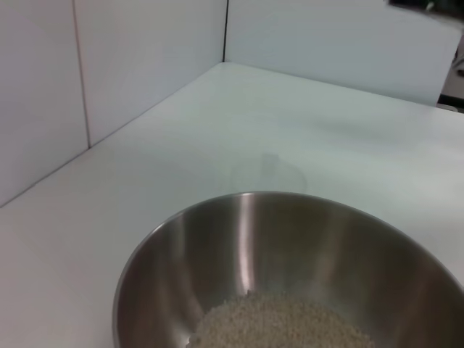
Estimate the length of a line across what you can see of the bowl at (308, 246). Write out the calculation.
Real span ≈ 21.6 cm
Opposite edges: (124, 270), (446, 270)
Span in pixels = 446 − 124 = 322 px
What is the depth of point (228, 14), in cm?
80.6
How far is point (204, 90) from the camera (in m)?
0.74
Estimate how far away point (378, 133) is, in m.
0.64
